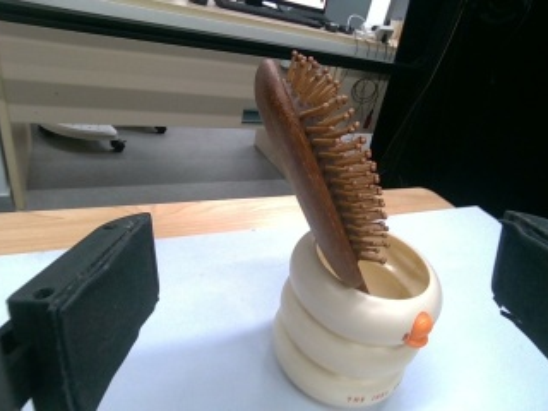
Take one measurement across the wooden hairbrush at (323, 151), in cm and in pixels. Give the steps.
True span ≈ 10.3 cm
Opposite edges: (288, 72), (372, 260)
Span in the image = √((372 - 288)² + (260 - 72)²) = 206 px
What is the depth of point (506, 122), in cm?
134.8
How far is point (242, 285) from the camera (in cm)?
33.8
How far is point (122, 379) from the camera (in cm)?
23.9
